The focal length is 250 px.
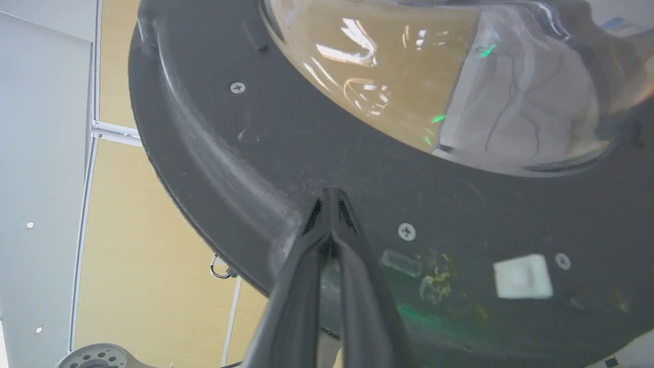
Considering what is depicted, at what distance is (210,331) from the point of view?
2.835 ft

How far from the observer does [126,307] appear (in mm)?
825

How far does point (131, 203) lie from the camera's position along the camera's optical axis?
2.618 ft

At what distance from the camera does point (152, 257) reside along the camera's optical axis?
32.25 inches

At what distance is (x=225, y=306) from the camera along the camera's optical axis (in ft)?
2.839

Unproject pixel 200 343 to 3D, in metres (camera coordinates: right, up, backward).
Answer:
(-0.444, -0.574, -0.866)

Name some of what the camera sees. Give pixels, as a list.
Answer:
- glass bowl (459,77)

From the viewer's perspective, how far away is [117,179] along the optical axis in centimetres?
79.2

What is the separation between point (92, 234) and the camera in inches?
31.20

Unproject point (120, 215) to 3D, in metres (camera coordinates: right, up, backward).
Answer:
(-0.668, -0.113, -0.799)

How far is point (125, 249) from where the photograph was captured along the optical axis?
0.809m
